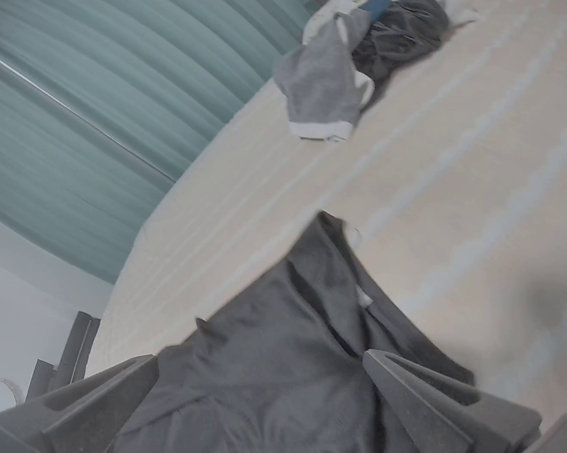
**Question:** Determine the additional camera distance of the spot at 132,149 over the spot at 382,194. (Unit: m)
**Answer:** 1.190 m

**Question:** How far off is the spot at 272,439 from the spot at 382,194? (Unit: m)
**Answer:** 0.224 m

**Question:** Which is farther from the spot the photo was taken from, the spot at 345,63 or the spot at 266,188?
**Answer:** the spot at 266,188

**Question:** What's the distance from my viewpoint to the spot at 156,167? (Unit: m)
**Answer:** 1.524 m

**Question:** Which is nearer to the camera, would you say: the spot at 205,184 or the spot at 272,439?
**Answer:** the spot at 272,439

